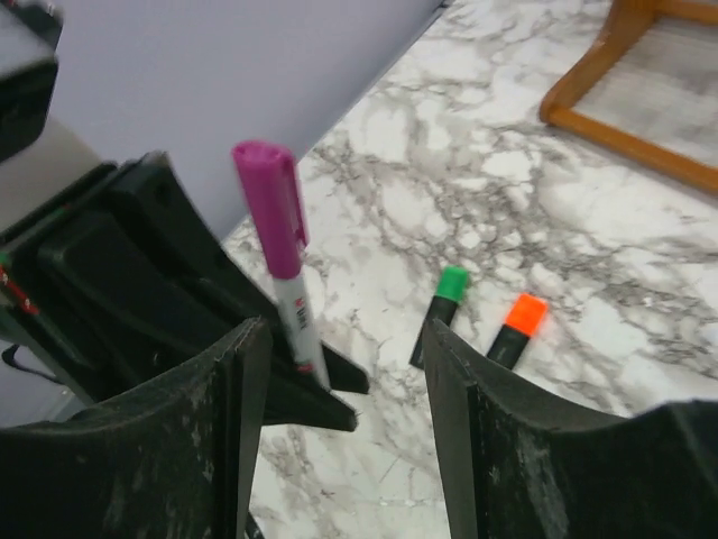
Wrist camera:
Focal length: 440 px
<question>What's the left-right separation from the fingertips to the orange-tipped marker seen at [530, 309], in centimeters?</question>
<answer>15.8cm to the right</answer>
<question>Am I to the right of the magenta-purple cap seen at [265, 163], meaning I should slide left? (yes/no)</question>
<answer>yes</answer>
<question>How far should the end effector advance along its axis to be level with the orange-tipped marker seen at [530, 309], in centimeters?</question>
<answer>roughly 14.8cm</answer>
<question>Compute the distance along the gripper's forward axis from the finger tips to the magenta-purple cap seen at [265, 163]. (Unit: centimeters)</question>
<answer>roughly 0.6cm</answer>
